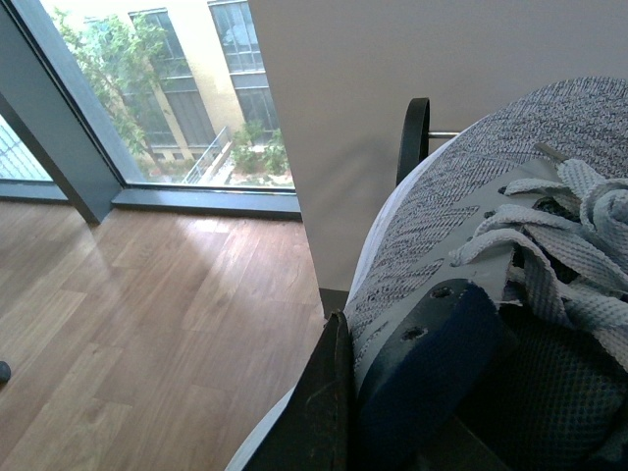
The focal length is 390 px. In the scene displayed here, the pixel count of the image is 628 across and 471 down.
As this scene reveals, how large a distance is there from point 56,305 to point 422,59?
127.6 centimetres

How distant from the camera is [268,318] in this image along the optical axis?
1.026 metres

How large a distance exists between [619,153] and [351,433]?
0.365ft

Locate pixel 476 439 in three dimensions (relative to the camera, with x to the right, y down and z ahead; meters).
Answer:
(0.026, 0.032, 0.062)

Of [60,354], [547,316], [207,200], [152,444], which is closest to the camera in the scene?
[547,316]

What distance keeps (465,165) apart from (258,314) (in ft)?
3.145

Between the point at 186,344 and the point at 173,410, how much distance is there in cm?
17.2

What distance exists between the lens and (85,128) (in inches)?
57.54

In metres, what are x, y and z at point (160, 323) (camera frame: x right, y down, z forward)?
(-0.427, 0.229, 1.086)

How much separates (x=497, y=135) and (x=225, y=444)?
2.802ft

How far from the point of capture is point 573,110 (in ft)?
0.442

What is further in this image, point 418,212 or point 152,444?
point 152,444

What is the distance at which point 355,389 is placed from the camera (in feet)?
0.249

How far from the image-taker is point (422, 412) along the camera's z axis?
0.062m

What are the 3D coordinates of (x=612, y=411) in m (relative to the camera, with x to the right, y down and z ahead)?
(0.060, 0.034, 0.078)

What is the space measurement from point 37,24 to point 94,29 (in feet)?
0.600

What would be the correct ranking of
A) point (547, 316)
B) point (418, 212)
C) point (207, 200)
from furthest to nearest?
point (207, 200), point (418, 212), point (547, 316)

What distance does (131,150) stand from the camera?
5.121 feet

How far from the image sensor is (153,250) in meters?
1.338

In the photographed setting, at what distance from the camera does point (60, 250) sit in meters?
1.443

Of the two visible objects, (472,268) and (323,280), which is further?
(323,280)

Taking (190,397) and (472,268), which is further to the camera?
(190,397)

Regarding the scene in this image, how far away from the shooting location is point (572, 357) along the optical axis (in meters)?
0.081
